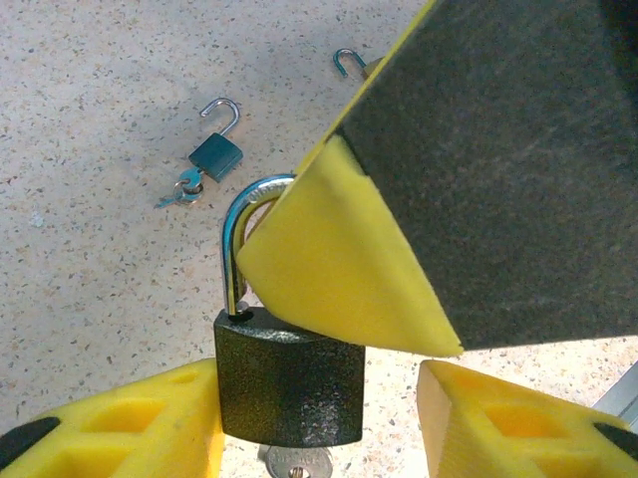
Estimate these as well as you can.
[request] If the picture were mirrored top-to-bottom, would the silver key near [186, 189] then sit nearer the top edge than the padlock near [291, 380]?
[reply] no
[request] If a cursor moved straight across the picture from right to left, would it pass the padlock before the silver key near [186, 189]?
[reply] yes
[request] Should I advise someone starting from the padlock to search to the right in the image for the silver key near [186, 189]?
[reply] no
[request] Sorting items by how far they are from the camera, closest first, does the padlock come after the silver key near [186, 189]?
[reply] no
